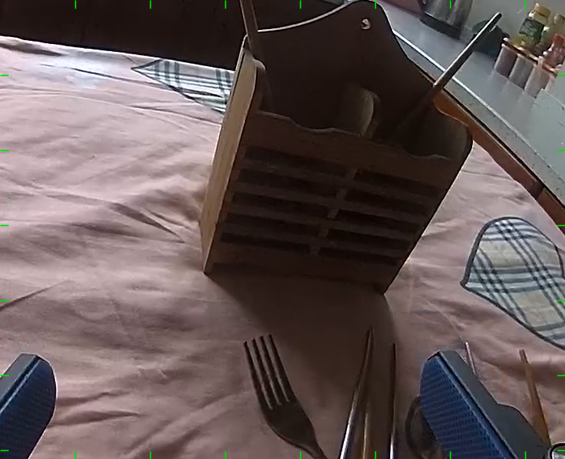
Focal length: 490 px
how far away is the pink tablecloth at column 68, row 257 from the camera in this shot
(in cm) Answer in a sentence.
The z-distance from the camera to the pink tablecloth at column 68, row 257 is 27.8 cm.
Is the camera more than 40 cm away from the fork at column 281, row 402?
No.
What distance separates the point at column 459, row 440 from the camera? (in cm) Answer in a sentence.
From the look of it, the point at column 459, row 440 is 9.5 cm from the camera.
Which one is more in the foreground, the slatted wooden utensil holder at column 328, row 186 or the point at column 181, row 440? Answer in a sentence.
Weighing the slatted wooden utensil holder at column 328, row 186 against the point at column 181, row 440 for camera distance, the nearer is the point at column 181, row 440.
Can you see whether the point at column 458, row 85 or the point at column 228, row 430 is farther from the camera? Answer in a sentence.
Ranking the point at column 458, row 85 and the point at column 228, row 430 by depth, the farther comes out as the point at column 458, row 85.
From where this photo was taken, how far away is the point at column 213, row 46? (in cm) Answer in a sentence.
The camera is separated from the point at column 213, row 46 by 133.5 cm.
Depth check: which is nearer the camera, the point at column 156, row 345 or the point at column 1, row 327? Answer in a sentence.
Of the point at column 1, row 327 and the point at column 156, row 345, the one nearer the lens is the point at column 1, row 327.
